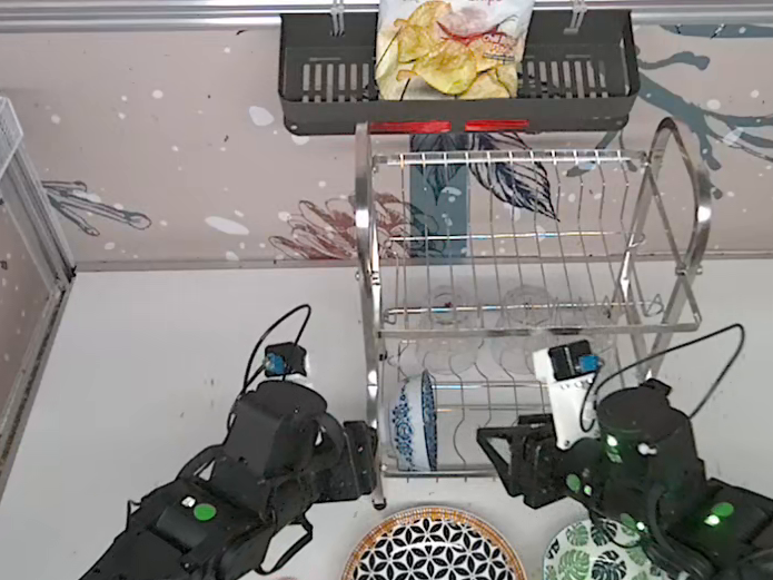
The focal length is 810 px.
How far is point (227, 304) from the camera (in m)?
1.253
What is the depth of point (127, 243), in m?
1.254
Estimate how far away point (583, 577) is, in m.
0.878
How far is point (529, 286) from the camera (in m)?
1.032
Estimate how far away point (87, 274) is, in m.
1.252
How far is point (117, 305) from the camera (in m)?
1.243
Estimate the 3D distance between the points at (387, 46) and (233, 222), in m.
0.428
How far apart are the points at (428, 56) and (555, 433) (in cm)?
44.6
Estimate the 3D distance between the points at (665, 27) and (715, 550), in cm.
69.3
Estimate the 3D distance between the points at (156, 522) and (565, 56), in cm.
71.0
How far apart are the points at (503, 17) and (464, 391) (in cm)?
44.0
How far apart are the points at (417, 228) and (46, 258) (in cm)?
56.8
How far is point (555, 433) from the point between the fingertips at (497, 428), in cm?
10.9
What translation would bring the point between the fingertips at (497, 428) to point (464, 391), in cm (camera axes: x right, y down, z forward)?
-1.9, -2.2, 20.1
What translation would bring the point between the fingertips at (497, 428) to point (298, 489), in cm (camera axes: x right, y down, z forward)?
-18.1, 3.2, -15.5
